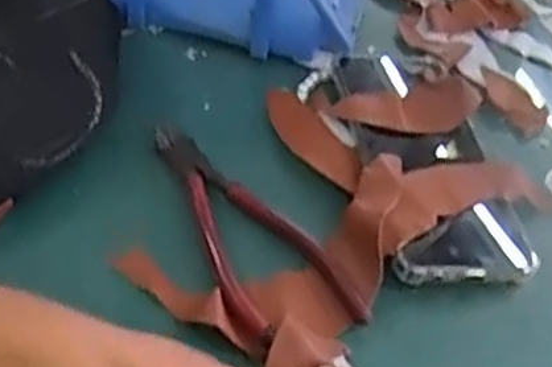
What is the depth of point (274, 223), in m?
0.419
